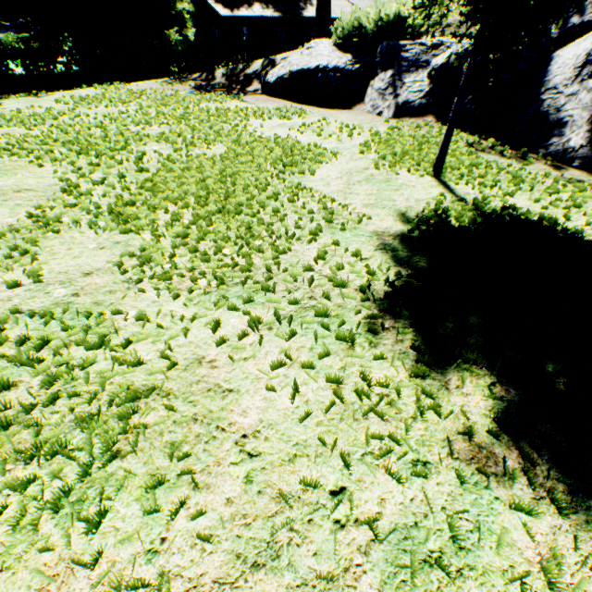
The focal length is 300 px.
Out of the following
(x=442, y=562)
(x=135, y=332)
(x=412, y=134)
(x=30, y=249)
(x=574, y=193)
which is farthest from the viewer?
(x=412, y=134)

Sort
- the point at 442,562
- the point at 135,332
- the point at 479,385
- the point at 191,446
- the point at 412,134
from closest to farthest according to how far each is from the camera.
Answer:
the point at 442,562 → the point at 191,446 → the point at 479,385 → the point at 135,332 → the point at 412,134

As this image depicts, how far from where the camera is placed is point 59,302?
2.36 meters

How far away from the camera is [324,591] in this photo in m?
1.14

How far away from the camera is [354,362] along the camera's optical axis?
197 centimetres

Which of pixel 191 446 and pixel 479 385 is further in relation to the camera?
pixel 479 385

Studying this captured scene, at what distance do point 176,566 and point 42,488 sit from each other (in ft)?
2.34

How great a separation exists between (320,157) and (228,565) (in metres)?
5.22

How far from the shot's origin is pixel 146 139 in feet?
19.0

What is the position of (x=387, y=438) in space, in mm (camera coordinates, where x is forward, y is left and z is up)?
(1604, -494, -774)

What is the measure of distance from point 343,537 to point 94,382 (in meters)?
1.62

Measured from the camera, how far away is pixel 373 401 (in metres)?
1.76

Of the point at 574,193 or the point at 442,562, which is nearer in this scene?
the point at 442,562

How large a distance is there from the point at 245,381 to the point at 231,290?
90 cm

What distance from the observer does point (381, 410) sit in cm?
166

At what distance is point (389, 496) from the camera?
1.41m

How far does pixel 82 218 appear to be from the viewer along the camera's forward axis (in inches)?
133

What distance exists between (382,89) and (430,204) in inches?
220

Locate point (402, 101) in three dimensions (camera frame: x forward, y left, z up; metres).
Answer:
(7.22, -2.61, 4.75)

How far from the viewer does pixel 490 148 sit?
5.46 m

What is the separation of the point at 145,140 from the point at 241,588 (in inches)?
269

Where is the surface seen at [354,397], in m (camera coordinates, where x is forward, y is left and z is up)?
(1.78, -0.35, -0.61)

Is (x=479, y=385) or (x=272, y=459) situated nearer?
(x=272, y=459)
